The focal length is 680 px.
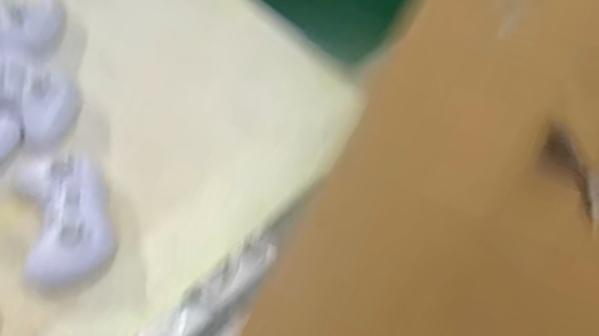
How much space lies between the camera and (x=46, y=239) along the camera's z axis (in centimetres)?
50.3

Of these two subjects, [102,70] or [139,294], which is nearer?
[139,294]

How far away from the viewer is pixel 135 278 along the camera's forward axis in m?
0.52

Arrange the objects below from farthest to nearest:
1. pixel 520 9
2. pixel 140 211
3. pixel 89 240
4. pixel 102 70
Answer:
pixel 102 70, pixel 140 211, pixel 89 240, pixel 520 9

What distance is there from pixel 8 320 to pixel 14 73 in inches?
8.48

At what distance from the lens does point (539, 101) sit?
0.29 metres

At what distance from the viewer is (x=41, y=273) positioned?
496 mm

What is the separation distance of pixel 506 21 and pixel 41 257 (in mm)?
376

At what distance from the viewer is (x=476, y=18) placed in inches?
10.72

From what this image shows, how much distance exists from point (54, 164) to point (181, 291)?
0.14 m

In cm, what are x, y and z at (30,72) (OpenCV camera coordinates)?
(-23.2, -8.2, 56.2)

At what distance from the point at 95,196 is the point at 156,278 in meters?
0.08

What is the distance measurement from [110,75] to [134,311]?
0.23 metres

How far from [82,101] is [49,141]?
0.05 meters

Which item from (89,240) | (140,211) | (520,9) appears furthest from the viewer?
(140,211)

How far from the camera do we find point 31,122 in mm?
579

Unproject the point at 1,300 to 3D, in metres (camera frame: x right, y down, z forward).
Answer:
(-0.231, 0.103, 0.508)

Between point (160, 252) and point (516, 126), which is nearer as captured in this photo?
point (516, 126)

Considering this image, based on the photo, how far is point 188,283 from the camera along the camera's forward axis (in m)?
0.53

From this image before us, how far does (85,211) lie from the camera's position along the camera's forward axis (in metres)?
0.50

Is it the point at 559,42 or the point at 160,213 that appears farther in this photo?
the point at 160,213

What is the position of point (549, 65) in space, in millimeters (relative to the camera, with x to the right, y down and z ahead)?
(100, -42, 284)

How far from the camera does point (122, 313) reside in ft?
1.68
